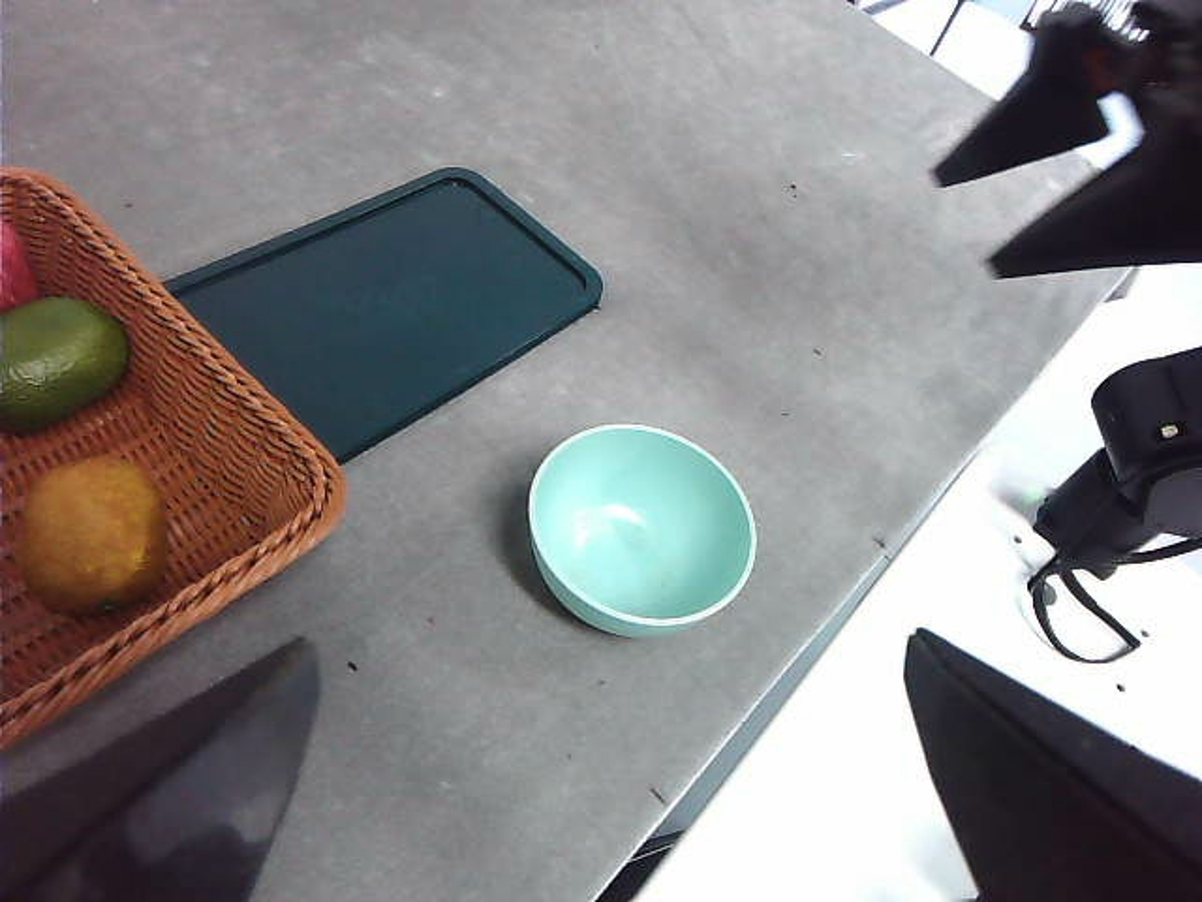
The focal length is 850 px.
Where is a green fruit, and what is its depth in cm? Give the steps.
Location: (57, 361)
Opposite edges: (65, 297), (65, 418)
Apparent size = 418 - 297 = 121 px
Actual size ≈ 5.9 cm
Depth = focal length · actual size / apparent size = 850 · 5.9 / 121 = 41.4 cm
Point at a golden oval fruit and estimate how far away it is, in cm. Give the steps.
Location: (89, 532)
Opposite edges: (91, 459), (91, 613)
Apparent size = 613 - 459 = 154 px
Actual size ≈ 6.8 cm
Depth = focal length · actual size / apparent size = 850 · 6.8 / 154 = 37.5 cm
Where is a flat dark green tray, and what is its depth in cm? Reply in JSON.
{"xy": [385, 301], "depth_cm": 55.0}
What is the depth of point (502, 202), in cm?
63.3
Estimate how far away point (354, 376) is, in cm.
50.9
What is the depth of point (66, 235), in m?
0.461
